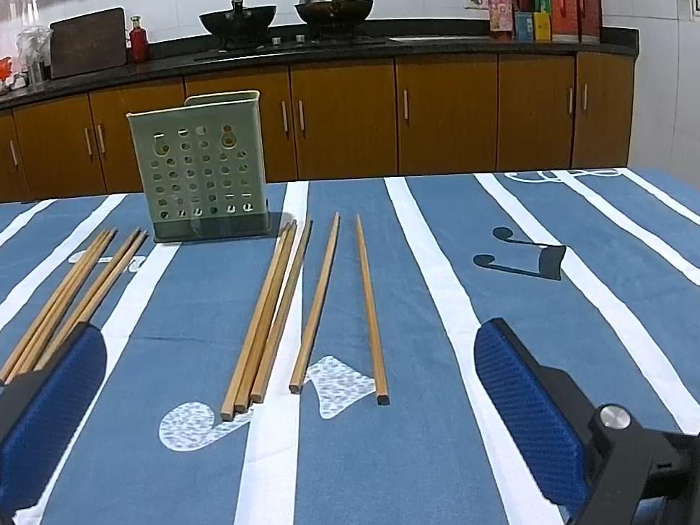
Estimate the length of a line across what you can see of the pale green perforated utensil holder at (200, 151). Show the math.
Actual span ≈ 12.9 cm
Opposite edges: (140, 173), (263, 161)
Span in pixels = √((263 − 140)² + (173 − 161)²) = 124 px
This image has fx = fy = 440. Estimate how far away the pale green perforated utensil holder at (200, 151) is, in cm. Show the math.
Depth = focal length × actual span ÷ span in pixels = 440 × 12.9 ÷ 124 = 45.8 cm
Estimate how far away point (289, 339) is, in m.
0.306
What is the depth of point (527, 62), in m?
1.507
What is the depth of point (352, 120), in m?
1.590
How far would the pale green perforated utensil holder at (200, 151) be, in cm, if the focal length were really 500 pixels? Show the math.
Depth = focal length × actual span ÷ span in pixels = 500 × 12.9 ÷ 124 = 52.0 cm
